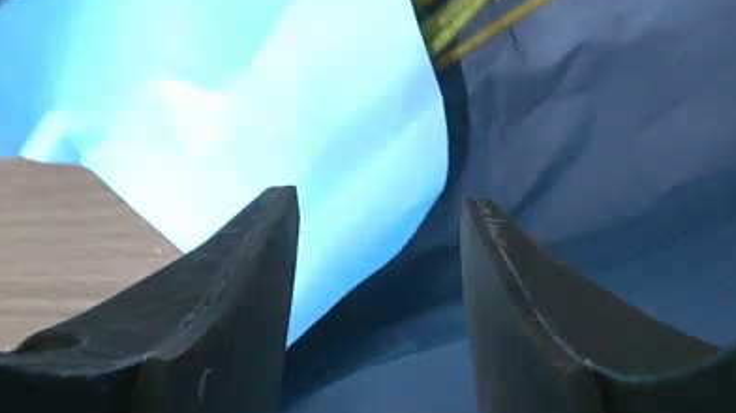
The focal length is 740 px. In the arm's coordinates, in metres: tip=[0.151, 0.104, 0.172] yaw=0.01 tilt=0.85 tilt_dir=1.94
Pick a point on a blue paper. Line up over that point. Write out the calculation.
Blue paper: pixel (218, 49)
Going straight down, the gripper lands at: (527, 137)
Error right in the picture ≈ -0.122 m
Error up in the picture ≈ 0.033 m
Picture right, in the arm's axes = (cos(yaw), sin(yaw)) = (cos(0.01), sin(0.01)) = (1.000, 0.010)
Picture up, in the arm's axes = (-sin(yaw), cos(yaw)) = (-0.010, 1.000)
Move = error right × picture right + error up × picture up = -0.122 × (1.000, 0.010) + 0.033 × (-0.010, 1.000) = (-0.122, 0.032) m
Goal = tip + move = (0.151, 0.104) + (-0.122, 0.032) = (0.029, 0.136) m
Length of the move = √((-0.122)² + 0.032²) = 0.126 m
Lined up before moving (within 0.02 m)? 0.126 ≥ 0.02, so no
